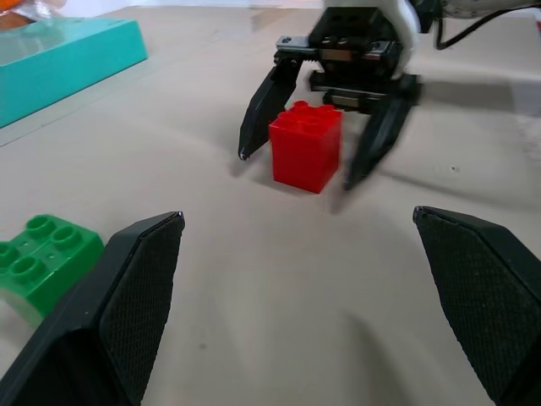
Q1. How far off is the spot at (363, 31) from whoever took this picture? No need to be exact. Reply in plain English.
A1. From the viewpoint of this photo, the spot at (363, 31) is 7 in away.

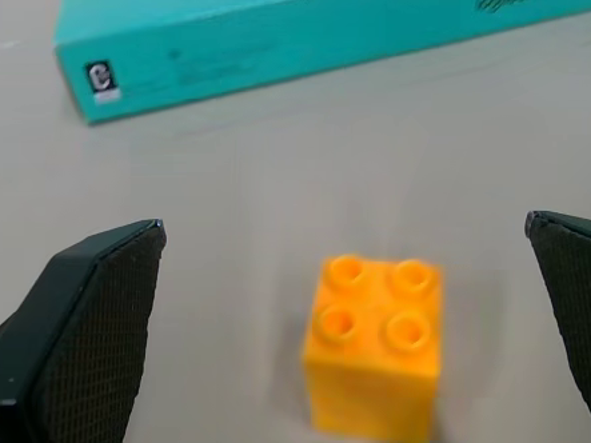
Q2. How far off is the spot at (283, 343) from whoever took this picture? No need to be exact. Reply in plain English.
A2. From the viewpoint of this photo, the spot at (283, 343) is 6 in away.

